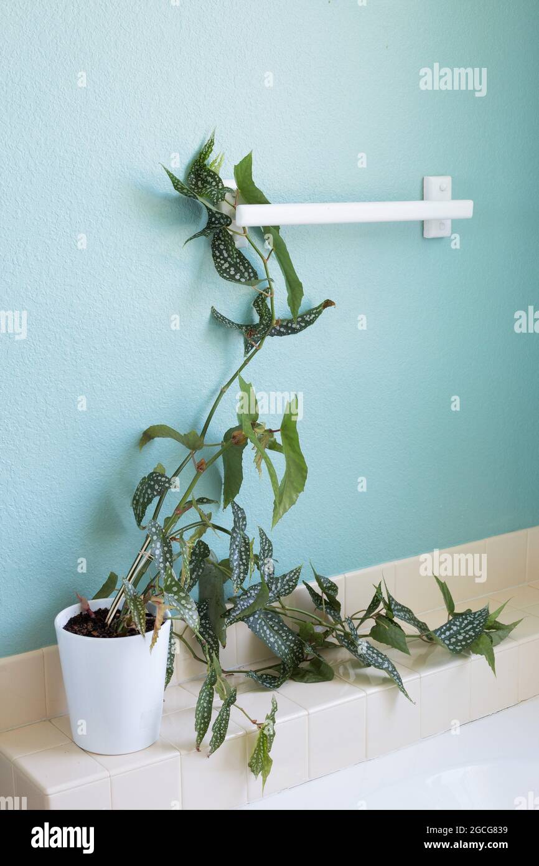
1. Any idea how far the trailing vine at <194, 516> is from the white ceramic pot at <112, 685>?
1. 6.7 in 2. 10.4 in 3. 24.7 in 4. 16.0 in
2.
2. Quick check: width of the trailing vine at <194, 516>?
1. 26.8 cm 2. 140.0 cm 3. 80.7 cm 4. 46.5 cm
4.
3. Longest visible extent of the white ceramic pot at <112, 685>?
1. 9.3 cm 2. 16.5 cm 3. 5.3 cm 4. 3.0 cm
2.
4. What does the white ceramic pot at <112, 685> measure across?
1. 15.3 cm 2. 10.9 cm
2.
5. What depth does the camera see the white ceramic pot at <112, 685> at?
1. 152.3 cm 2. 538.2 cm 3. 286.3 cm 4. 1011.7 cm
1.
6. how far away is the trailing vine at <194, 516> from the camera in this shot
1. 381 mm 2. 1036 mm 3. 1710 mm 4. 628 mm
3.
